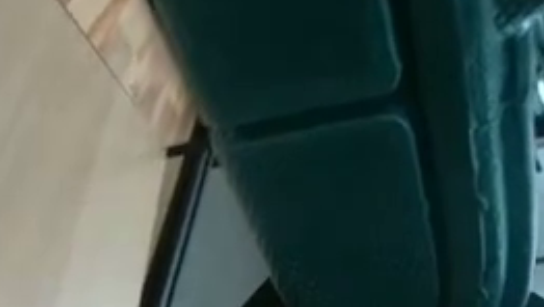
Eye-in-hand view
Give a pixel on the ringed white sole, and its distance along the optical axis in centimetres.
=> I don't see a ringed white sole.
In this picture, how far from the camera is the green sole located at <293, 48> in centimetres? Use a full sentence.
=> The camera's distance to the green sole located at <293, 48> comes out to 6.3 centimetres.
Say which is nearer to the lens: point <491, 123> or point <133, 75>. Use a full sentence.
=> Of the two, point <491, 123> and point <133, 75>, the one nearest the camera is point <491, 123>.
